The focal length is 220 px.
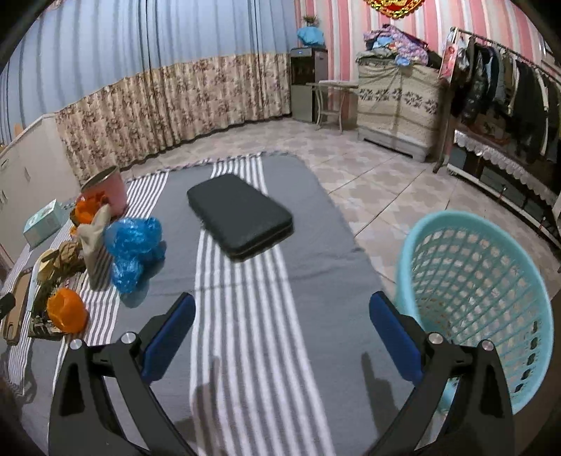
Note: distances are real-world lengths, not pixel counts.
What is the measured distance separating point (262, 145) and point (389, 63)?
1.39m

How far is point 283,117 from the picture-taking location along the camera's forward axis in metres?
2.74

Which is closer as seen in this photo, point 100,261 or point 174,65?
point 100,261

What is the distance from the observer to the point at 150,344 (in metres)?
0.06

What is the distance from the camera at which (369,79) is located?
58.29 inches

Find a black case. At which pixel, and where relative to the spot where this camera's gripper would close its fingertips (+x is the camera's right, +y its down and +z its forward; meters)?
(240, 216), offset (-0.045, -0.052, 0.103)

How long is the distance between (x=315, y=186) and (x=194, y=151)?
6.447 feet

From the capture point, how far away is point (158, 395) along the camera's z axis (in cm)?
10.2

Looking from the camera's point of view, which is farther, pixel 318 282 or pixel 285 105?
pixel 285 105

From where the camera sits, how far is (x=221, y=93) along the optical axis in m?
2.06

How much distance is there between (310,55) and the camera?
1.91m

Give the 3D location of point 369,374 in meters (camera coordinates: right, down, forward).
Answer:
(0.060, 0.099, 0.114)

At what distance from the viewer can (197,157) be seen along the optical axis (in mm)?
1764

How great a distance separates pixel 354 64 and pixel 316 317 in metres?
2.75

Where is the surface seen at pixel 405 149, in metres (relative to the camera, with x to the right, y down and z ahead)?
(1.105, -0.723, 1.600)

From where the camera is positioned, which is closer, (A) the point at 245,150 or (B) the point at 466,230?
(B) the point at 466,230

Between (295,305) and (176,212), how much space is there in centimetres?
20.8

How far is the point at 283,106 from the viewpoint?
259.6 cm
